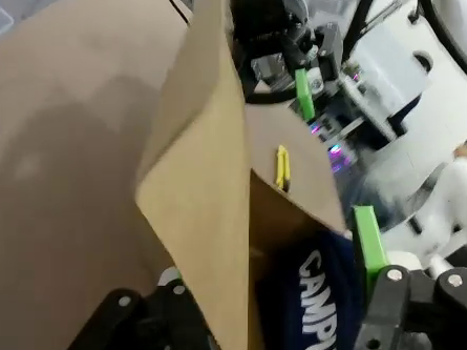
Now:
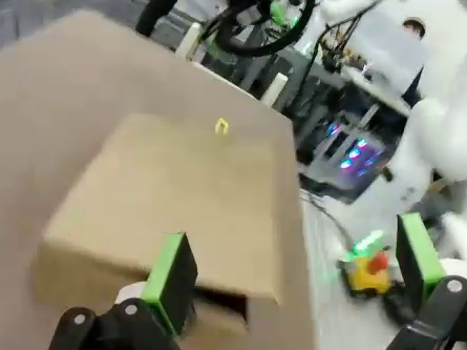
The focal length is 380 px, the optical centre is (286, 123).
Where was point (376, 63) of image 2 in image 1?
[372, 79]
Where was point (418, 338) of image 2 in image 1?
on the gripper
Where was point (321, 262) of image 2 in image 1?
hidden
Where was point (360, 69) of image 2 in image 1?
[355, 80]
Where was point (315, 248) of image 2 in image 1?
hidden
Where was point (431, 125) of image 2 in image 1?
out of view
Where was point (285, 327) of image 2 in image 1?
out of view
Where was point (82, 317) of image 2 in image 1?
on the gripper
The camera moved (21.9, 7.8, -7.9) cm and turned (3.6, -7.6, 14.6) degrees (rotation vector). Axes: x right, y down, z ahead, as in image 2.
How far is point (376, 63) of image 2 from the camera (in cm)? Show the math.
Same point in image 1: (372, 79)
Lens distortion: small
Without the rotation = (372, 79) rotated by (-3.6, 7.6, -14.6) degrees = (414, 74)
Shift in x = 414 - 376 = 38 px
Pixels from centre = 414 - 286 = 128 px
Depth = (focal length * move right - pixels from centre * move ahead) / shift = (380 * 21.9 - 128 * (-7.9)) / 38 = (8322 - (-1011.2)) / 38 = 9333.2 / 38 = 245.6 cm
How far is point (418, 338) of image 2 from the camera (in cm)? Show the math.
Same point in image 1: it moves with the camera, so can't triangulate
Depth: about 7.6 cm
